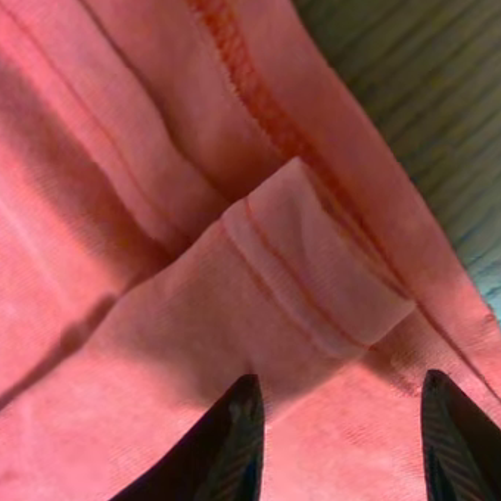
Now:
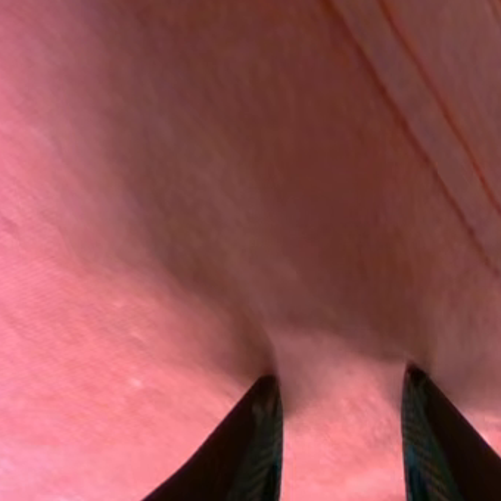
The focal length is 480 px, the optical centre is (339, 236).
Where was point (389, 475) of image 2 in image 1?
out of view
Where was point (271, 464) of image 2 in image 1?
on the gripper
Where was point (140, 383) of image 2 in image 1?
out of view
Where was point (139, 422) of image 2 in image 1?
out of view
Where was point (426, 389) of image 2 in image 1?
on the gripper
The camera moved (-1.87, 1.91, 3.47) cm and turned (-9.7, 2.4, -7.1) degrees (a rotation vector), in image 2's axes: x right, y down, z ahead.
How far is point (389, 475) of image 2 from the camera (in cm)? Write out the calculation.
Same point in image 1: out of view, so can't triangulate
Depth by eye ≈ 10.3 cm
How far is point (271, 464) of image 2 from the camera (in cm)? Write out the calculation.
Same point in image 1: it moves with the camera, so can't triangulate
Depth by eye ≈ 8.2 cm
